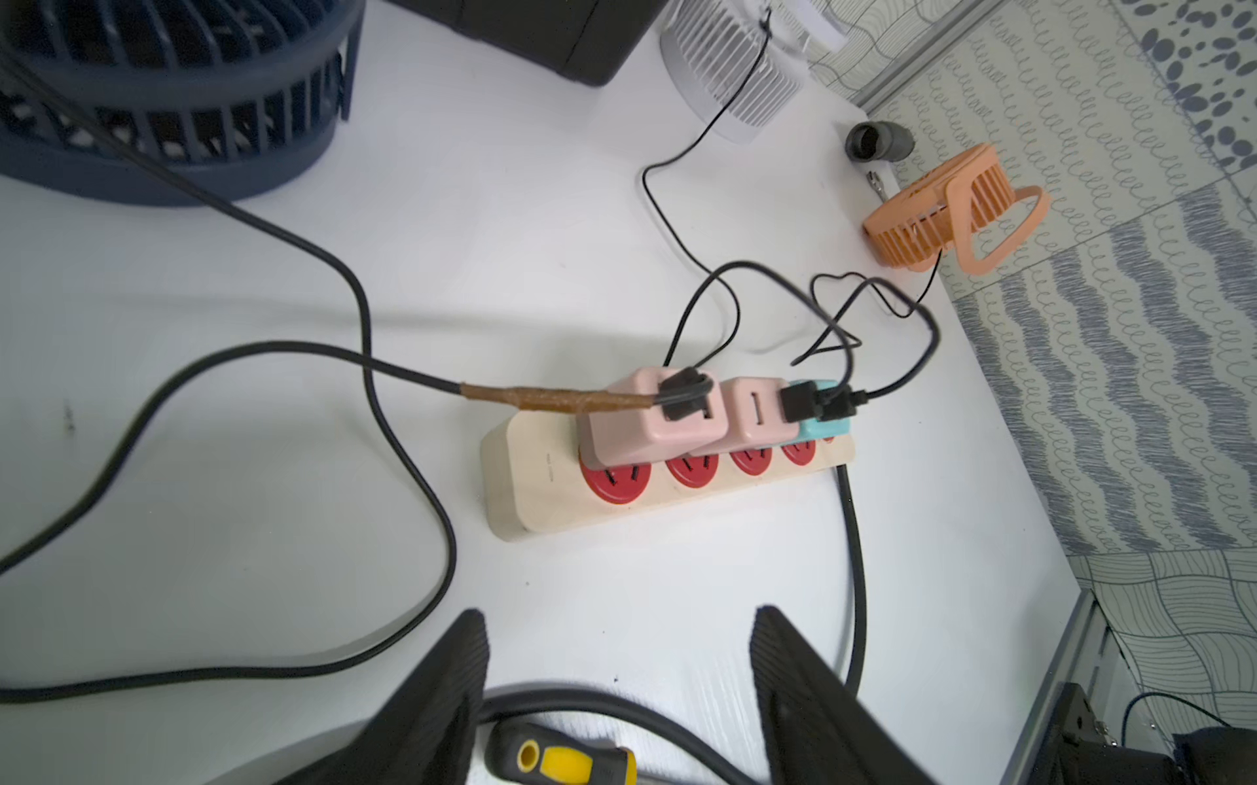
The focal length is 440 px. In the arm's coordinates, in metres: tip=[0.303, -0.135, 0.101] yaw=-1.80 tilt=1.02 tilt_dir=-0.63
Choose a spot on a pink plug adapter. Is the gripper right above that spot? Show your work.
Pink plug adapter: at (753, 394)
Going straight down, the gripper lands at: (491, 620)
Gap right in the picture ≈ 0.073 m
Gap up in the picture ≈ 0.077 m
Picture right, in the arm's axes = (cos(yaw), sin(yaw)) = (cos(-1.80), sin(-1.80)) = (-0.227, -0.974)
Picture up, in the arm's axes = (-sin(yaw), cos(yaw)) = (0.974, -0.227)
Move = gap right × picture right + gap up × picture up = 0.073 × (-0.227, -0.974) + 0.077 × (0.974, -0.227) = (0.058, -0.089) m
New position = tip + move = (0.303, -0.135) + (0.058, -0.089) = (0.361, -0.224) m
Distance to move = √(0.058² + (-0.089)²) = 0.106 m
Lined up (within 0.02 m)? 0.106 ≥ 0.02, so no
